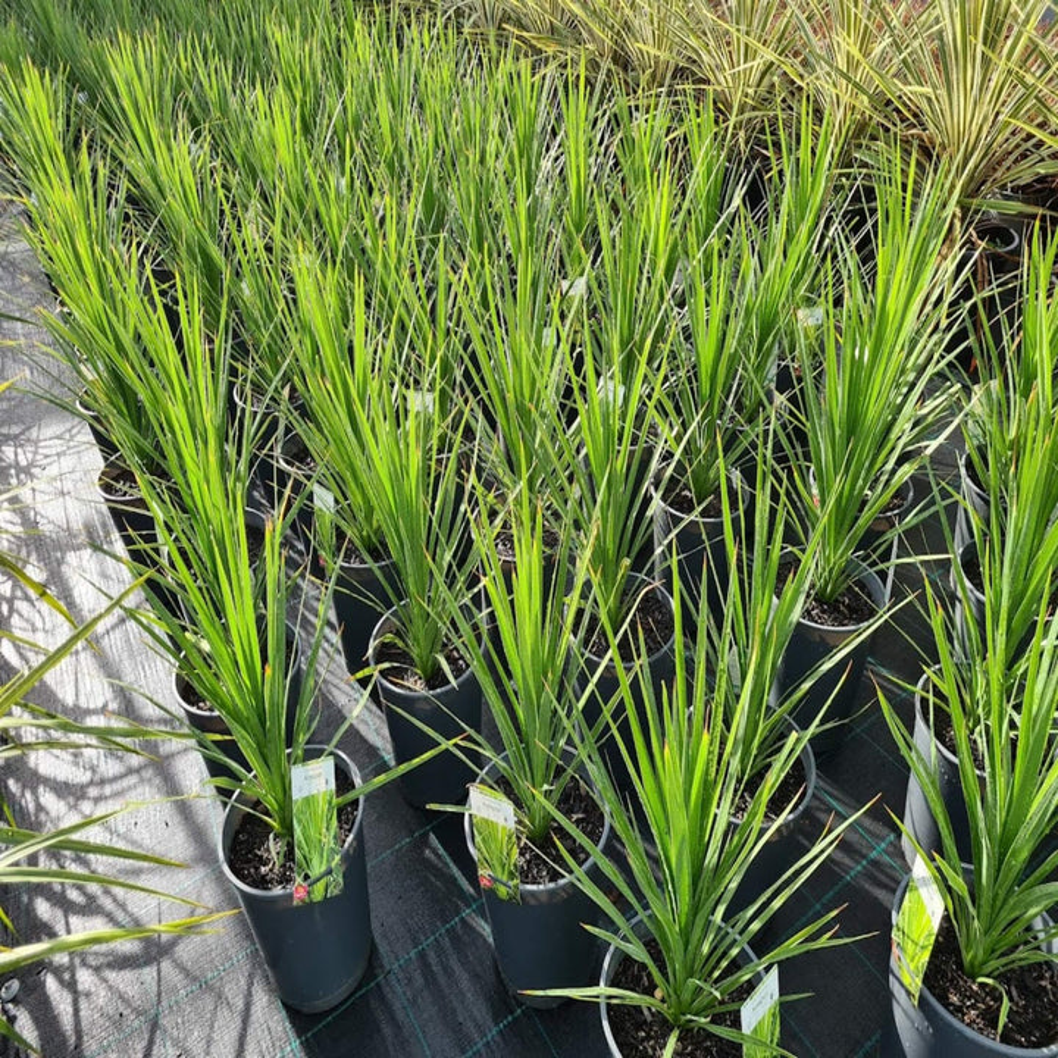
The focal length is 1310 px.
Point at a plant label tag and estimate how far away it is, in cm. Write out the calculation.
Position in the image: (917, 927)
Endpoints: (911, 1001), (925, 861)
Size in the image = sqrt((925 - 911)^2 + (1001 - 861)^2) = 141 px
Actual size ≈ 10.9 cm
Distance from the camera = focal length * actual size / size in the image = 1310 * 10.9 / 141 = 101.3 cm
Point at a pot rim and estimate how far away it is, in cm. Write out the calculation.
Position in the image: (241, 807)
Endpoints: (231, 882), (351, 761)
Size in the image = sqrt((351 - 231)^2 + (882 - 761)^2) = 170 px
Actual size ≈ 15.2 cm
Distance from the camera = focal length * actual size / size in the image = 1310 * 15.2 / 170 = 117.1 cm
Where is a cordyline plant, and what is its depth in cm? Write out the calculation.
Position in the image: (227, 572)
Endpoints: (156, 299), (301, 854)
Size in the image = sqrt((301 - 156)^2 + (854 - 299)^2) = 574 px
Actual size ≈ 51.4 cm
Distance from the camera = focal length * actual size / size in the image = 1310 * 51.4 / 574 = 117.3 cm
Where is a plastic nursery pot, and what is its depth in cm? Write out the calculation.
Position in the image: (307, 927)
Endpoints: (307, 745), (319, 1010)
Size in the image = sqrt((319 - 307)^2 + (1010 - 745)^2) = 265 px
Actual size ≈ 23.8 cm
Distance from the camera = focal length * actual size / size in the image = 1310 * 23.8 / 265 = 117.7 cm
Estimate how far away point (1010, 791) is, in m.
1.00
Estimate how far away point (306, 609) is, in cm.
166.3
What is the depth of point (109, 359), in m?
1.52
